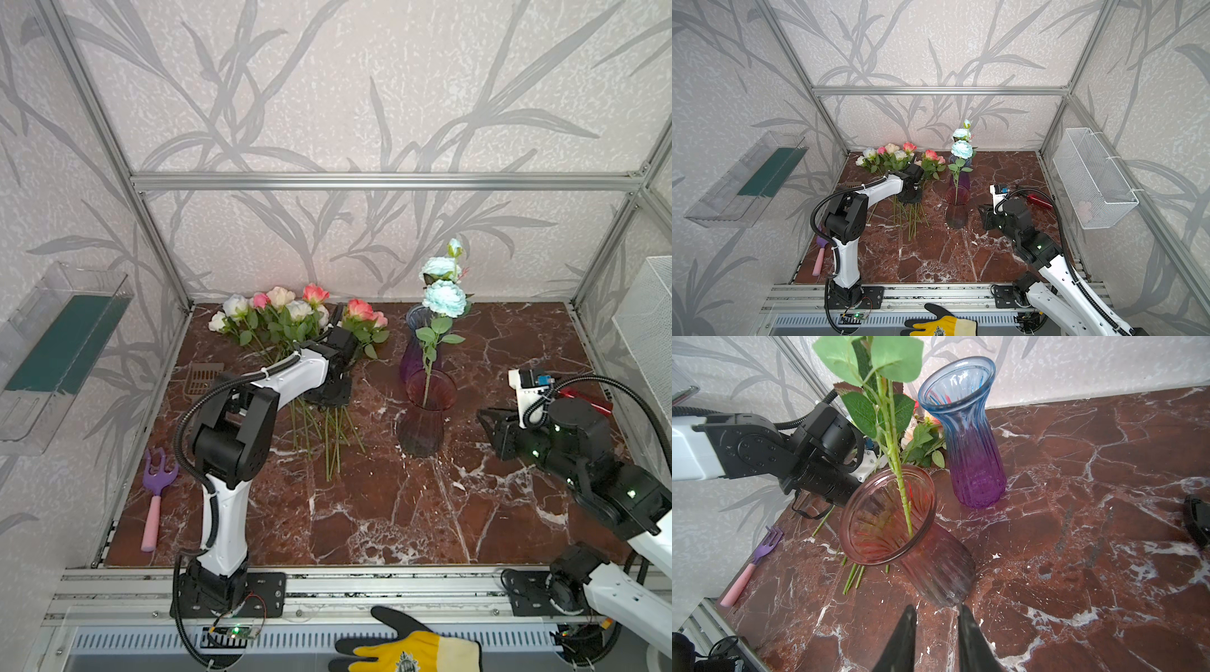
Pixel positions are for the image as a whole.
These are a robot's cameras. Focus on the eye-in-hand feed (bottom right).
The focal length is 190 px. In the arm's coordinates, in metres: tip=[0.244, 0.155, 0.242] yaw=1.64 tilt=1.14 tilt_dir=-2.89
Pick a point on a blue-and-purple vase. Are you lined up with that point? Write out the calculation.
Blue-and-purple vase: pixel (974, 461)
Spot straight below the gripper: (991, 639)
Gap right in the image ≈ 0.029 m, after correcting for the viewing angle (in raw pixels, the point is left of the landing spot)
Gap up in the image ≈ 0.213 m
Image right, in the arm's axes = (cos(yaw), sin(yaw)) = (cos(1.64), sin(1.64)) = (-0.069, 0.998)
Image up, in the arm's axes = (-sin(yaw), cos(yaw)) = (-0.998, -0.069)
Move = gap right * image right + gap up * image up = 0.029 * (-0.069, 0.998) + 0.213 * (-0.998, -0.069) = (-0.215, 0.014) m
Goal = tip + move = (0.244, 0.155) + (-0.215, 0.014) = (0.029, 0.169) m
Length of the move = sqrt((-0.215)^2 + 0.014^2) = 0.215 m
Lined up (within 0.02 m)? 0.215 >= 0.02, so no
